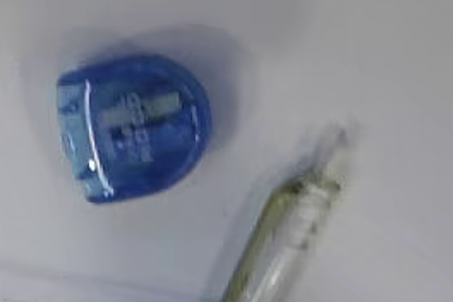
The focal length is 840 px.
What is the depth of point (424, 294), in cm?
23.8
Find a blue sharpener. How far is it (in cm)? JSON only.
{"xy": [134, 114], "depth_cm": 22.0}
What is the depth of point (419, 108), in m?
0.225
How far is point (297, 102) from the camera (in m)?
0.230
